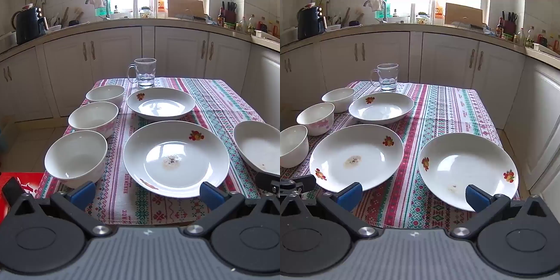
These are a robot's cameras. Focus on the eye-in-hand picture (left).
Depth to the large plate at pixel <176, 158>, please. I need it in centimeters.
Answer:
approx. 28.4 cm
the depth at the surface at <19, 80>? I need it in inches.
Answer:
approx. 41.0 in
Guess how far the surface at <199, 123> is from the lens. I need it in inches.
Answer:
approx. 14.6 in
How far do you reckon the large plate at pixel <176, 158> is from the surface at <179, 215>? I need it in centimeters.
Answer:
approx. 10.8 cm
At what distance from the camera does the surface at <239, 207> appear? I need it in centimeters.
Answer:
approx. 7.2 cm
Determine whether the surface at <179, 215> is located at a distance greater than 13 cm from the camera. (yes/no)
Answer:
yes
